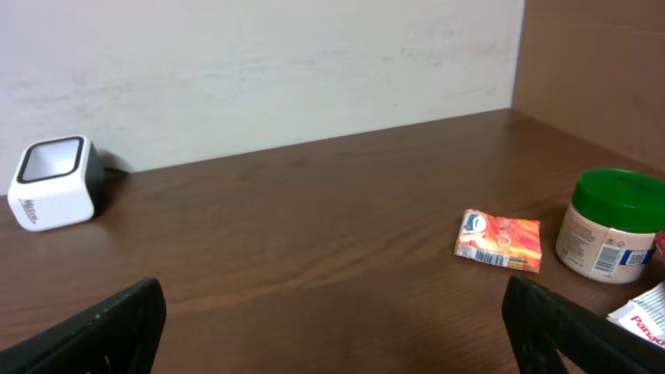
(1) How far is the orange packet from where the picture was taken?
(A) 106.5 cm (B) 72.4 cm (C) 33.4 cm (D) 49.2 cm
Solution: (C) 33.4 cm
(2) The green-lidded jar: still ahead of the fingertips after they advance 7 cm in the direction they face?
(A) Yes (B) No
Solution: (A) Yes
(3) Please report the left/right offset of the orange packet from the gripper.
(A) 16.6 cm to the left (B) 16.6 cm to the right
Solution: (B) 16.6 cm to the right
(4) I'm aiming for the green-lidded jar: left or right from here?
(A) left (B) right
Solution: (B) right
